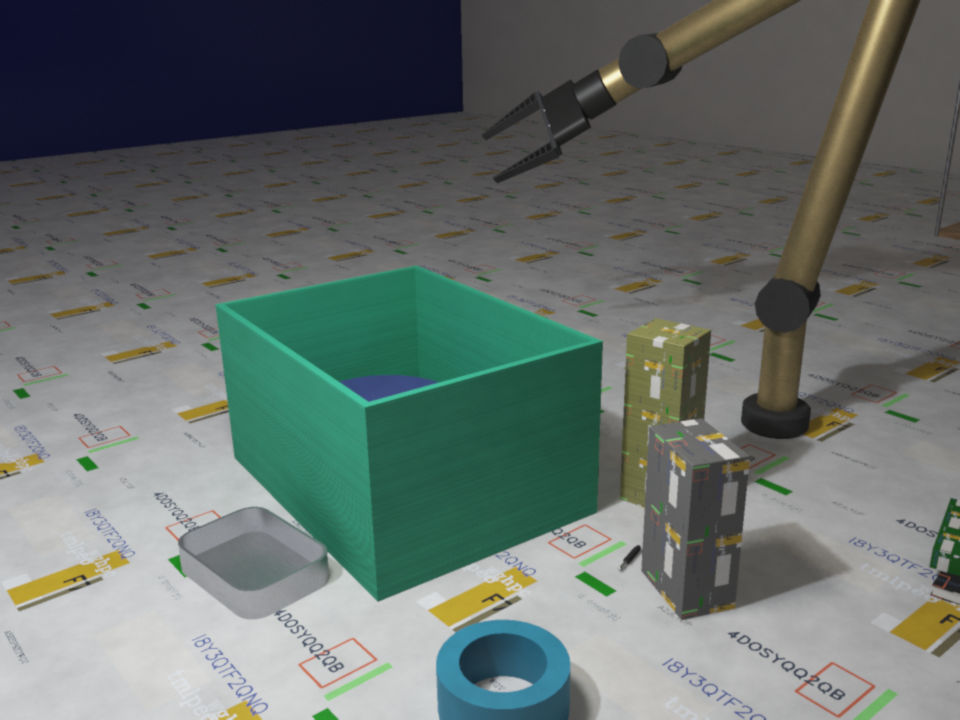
depth from camera for the tray at (254, 562)
Tell me briefly.
Roughly 1.026 meters.
Guess how far the box at (659, 391) is from the lens. Tell me briefly.
1.064 meters or so.
which one closer to camera, pixel (467, 638) or pixel (486, 455)? Tell me briefly.
Pixel (467, 638).
Tell me the distance between the box at (659, 391) and the tray at (254, 562). Tell me briefly.
Around 0.492 meters, point to point.
Find the distance between pixel (319, 313) and the camera. Tell me briefly.
About 1.267 meters.
Please tell me the depth of pixel (704, 391) as seen from the camera. Answer in a sentence.
I'd say 1.099 meters.
